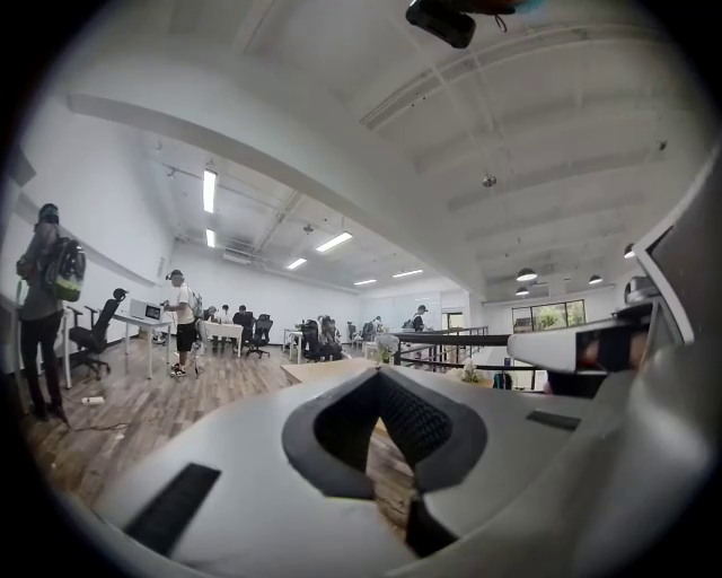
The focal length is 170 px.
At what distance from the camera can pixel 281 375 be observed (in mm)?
2727

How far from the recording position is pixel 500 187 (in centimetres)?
243.6

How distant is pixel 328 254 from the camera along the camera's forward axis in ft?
18.658

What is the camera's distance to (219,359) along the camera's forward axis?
2.829 m

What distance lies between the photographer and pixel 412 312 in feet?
17.780

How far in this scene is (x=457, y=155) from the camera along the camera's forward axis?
1.882 meters

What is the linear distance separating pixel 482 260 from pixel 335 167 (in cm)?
562.5

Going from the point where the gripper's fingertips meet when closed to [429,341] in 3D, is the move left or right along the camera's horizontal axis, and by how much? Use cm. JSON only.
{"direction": "right", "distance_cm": 48.8}

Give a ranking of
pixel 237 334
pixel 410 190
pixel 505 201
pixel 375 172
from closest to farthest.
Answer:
1. pixel 375 172
2. pixel 410 190
3. pixel 505 201
4. pixel 237 334

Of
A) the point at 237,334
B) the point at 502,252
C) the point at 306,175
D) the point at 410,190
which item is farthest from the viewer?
the point at 502,252

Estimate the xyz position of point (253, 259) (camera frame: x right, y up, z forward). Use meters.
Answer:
(-3.745, 0.894, 4.818)

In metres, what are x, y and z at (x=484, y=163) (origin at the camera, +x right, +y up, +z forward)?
(1.795, 1.946, 2.025)

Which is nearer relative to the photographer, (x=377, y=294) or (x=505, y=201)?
(x=505, y=201)

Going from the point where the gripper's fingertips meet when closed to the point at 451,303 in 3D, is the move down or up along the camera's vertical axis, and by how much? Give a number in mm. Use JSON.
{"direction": "down", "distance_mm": 472}

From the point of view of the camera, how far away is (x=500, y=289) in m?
6.082

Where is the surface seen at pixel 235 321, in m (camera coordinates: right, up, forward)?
(-3.844, -0.980, 4.080)

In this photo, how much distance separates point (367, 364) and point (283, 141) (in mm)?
1822

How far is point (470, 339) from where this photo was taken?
3.565 ft

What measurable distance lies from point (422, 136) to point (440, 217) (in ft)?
4.802

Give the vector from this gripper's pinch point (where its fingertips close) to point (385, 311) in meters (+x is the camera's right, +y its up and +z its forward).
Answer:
(0.506, -0.760, 5.566)

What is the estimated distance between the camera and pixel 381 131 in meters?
1.740

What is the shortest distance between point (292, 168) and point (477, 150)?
7.904ft

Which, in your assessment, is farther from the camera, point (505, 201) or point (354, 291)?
point (354, 291)

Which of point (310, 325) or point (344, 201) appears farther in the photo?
point (310, 325)

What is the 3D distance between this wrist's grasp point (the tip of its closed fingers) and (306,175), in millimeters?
1352

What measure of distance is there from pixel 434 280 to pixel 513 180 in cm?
372.9

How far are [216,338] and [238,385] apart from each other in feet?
9.634
